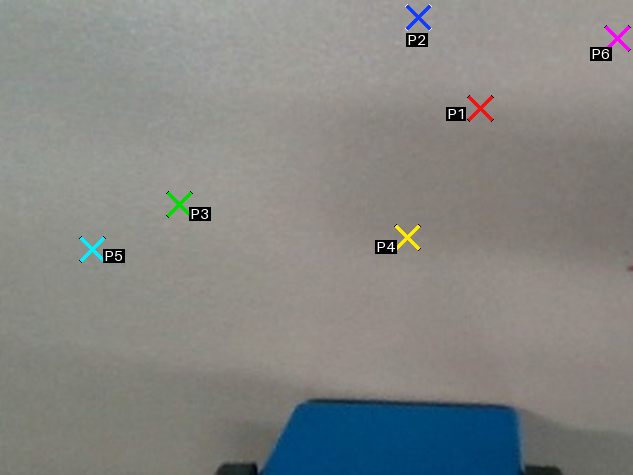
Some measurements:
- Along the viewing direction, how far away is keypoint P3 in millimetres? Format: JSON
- {"answer_mm": 179}
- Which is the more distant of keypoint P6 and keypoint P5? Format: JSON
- {"answer": "keypoint P5"}
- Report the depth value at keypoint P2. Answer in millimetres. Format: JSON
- {"answer_mm": 158}
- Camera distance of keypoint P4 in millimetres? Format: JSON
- {"answer_mm": 170}
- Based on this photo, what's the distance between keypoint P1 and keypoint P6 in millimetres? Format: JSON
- {"answer_mm": 30}
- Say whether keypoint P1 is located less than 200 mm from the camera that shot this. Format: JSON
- {"answer": true}
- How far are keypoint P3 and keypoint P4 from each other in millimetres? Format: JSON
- {"answer_mm": 50}
